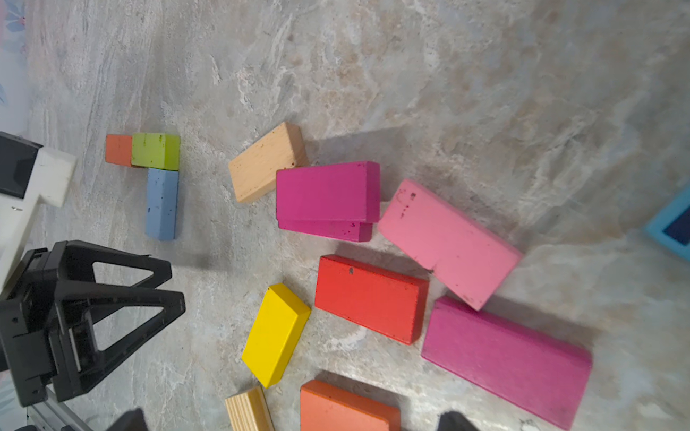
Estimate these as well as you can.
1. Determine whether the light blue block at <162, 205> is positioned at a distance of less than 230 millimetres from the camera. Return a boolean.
False
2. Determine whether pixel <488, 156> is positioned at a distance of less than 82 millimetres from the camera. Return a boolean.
False
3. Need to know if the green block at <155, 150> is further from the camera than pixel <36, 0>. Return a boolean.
False
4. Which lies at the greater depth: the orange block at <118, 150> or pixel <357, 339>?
orange block at <118, 150>
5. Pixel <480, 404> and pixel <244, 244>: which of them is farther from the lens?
pixel <244, 244>
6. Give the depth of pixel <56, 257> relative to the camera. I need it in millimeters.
228
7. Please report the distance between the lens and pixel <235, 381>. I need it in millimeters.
276
